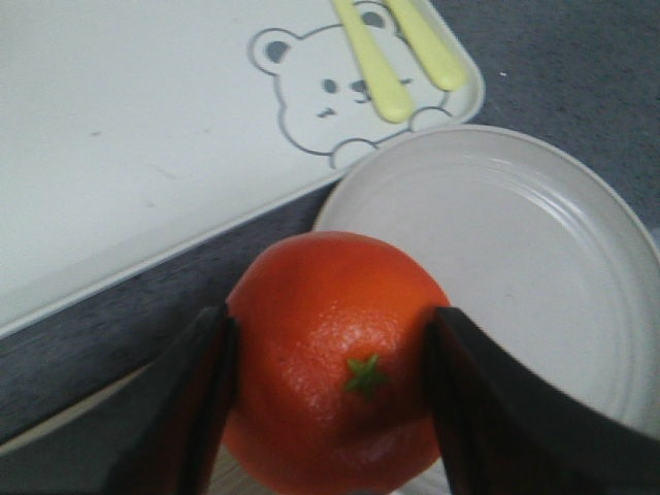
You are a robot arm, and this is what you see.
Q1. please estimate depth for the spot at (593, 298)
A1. approximately 28 centimeters

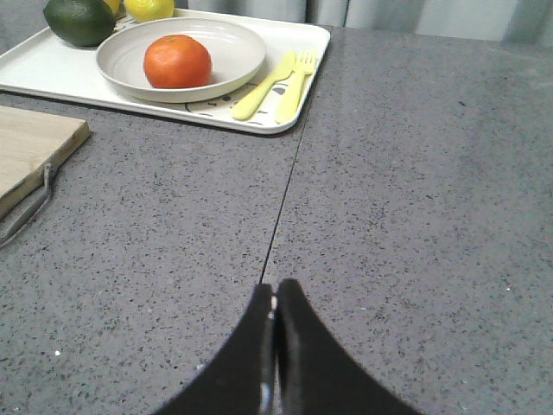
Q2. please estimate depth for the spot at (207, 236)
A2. approximately 34 centimeters

